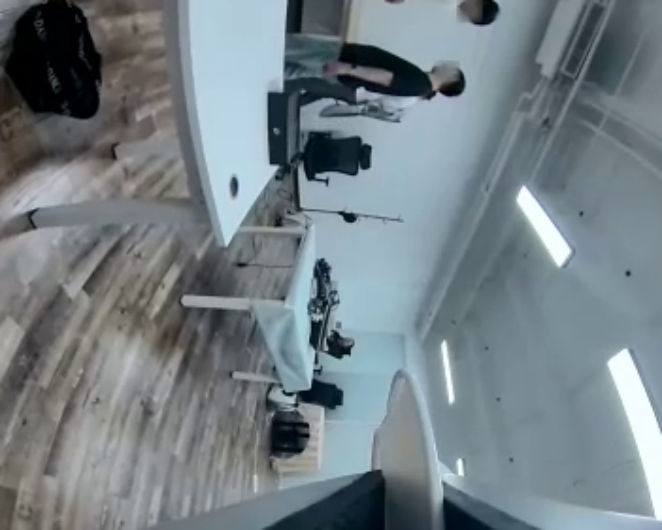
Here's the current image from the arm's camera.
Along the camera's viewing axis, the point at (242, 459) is 2.45 meters out.
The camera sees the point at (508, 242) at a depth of 4.18 meters.
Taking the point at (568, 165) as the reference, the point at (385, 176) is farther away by 1.22 meters.
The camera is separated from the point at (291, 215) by 3.63 meters.
